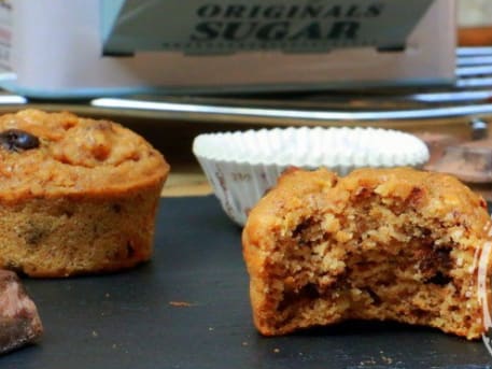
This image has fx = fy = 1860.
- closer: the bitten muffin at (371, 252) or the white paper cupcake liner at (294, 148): bitten muffin
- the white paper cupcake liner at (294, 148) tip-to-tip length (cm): 6.7
